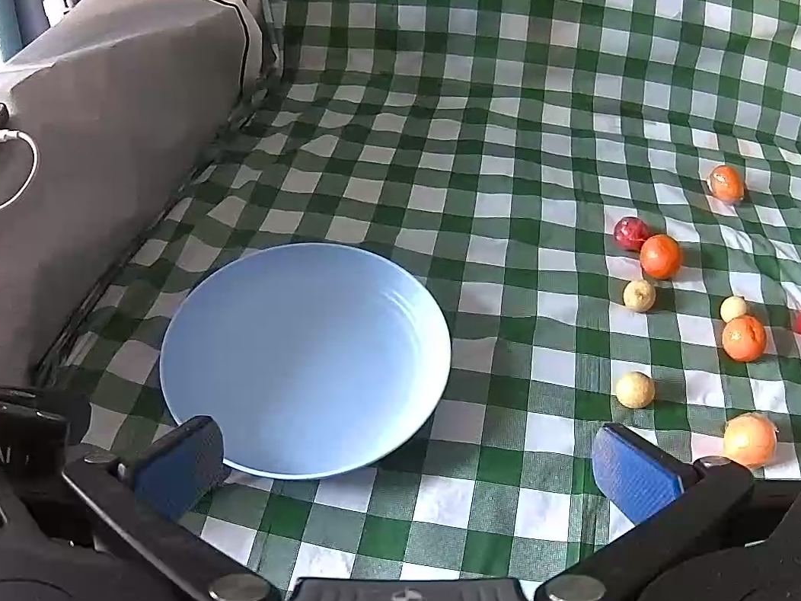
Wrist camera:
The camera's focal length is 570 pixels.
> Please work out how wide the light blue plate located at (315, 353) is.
Somewhere near 19.4 centimetres.
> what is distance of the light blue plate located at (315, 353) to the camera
Close to 39.1 centimetres.
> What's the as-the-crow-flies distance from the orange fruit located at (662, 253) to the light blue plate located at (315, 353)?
~29.1 centimetres
